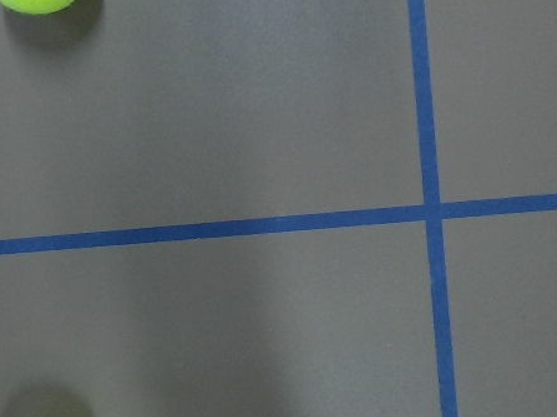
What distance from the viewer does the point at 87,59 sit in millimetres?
375

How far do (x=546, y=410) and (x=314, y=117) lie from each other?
9.15 inches

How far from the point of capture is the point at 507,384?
0.363 metres

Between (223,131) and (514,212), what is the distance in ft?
0.616

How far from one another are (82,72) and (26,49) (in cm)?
4.2

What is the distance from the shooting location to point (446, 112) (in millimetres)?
366

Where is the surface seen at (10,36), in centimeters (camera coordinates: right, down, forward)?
(-17.9, -11.5, 37.7)

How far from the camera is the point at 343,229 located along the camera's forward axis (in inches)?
14.48

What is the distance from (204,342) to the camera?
0.370 meters

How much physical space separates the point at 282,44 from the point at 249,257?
0.137 metres

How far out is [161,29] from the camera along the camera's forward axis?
374 mm

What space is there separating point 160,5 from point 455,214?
23.1 cm

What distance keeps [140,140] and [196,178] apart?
4.5 centimetres

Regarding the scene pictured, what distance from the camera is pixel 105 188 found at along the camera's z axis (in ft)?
1.225

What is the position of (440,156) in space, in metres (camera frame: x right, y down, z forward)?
(0.100, -0.032, 0.366)

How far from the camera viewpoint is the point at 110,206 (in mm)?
373

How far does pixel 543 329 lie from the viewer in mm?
363

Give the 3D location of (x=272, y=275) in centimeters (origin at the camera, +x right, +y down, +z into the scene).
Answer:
(-0.4, 4.3, 36.9)
